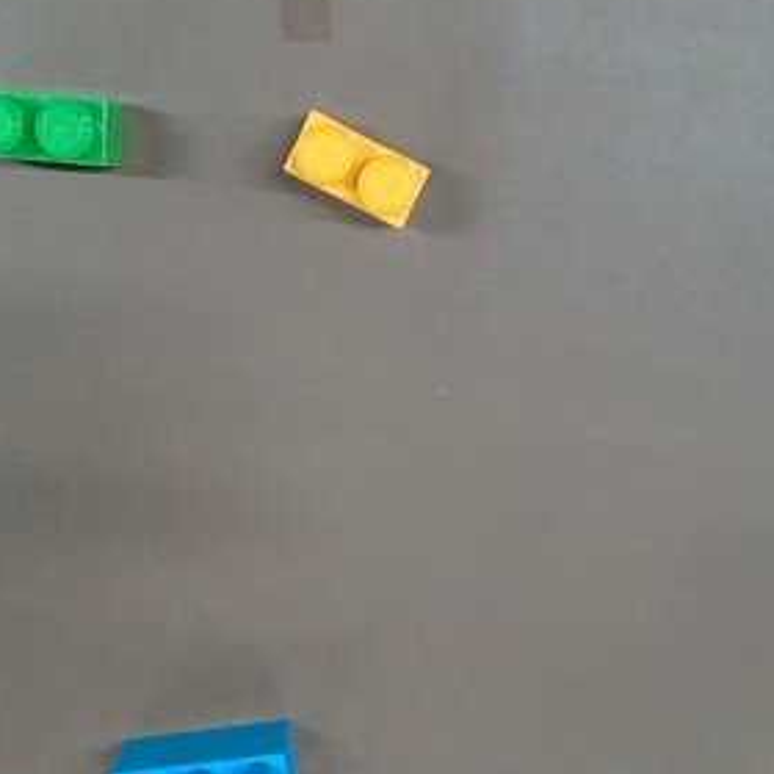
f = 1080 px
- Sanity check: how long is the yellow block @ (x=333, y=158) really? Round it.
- 6 centimetres
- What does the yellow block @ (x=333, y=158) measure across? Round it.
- 3 centimetres
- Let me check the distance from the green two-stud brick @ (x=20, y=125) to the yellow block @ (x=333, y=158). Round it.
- 14 centimetres
